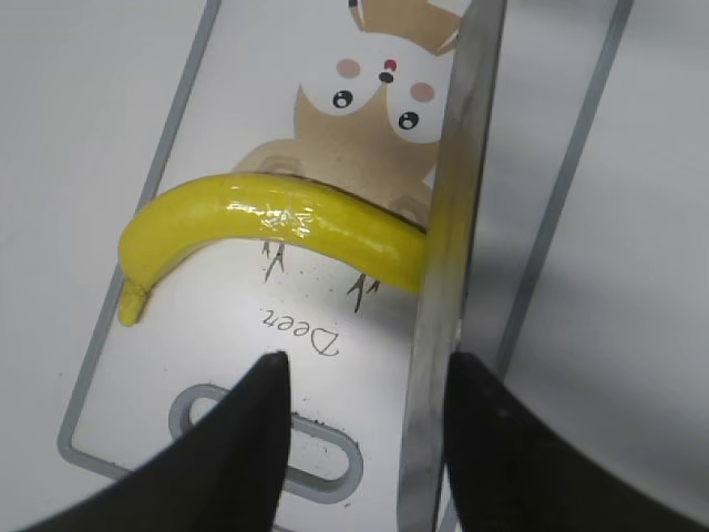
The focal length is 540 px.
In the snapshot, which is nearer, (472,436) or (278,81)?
(472,436)

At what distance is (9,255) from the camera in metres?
0.31

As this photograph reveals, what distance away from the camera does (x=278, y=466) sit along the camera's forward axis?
107mm

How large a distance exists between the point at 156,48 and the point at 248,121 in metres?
0.07

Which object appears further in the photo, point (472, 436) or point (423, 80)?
point (423, 80)

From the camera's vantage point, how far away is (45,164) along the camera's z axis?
31.1cm

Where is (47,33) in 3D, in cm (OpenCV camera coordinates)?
(-17.5, -12.1, 31.2)

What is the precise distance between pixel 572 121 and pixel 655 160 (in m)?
0.05

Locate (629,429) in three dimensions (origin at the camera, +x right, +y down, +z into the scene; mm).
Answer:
(150, 99, 300)

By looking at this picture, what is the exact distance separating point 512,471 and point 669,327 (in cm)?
26.9

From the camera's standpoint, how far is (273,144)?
0.993ft

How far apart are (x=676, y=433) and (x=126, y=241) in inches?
12.24

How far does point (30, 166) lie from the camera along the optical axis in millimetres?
312

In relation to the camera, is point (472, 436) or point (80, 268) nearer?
point (472, 436)

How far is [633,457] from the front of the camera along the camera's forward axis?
0.30 m

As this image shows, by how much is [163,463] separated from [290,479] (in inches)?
9.71

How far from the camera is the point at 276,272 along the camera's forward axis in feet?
0.99

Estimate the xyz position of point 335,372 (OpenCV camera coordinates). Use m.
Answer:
(-0.011, 0.069, 0.301)

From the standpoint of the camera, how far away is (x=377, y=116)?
0.30 m

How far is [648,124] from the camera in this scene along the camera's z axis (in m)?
0.30

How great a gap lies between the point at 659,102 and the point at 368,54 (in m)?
0.16
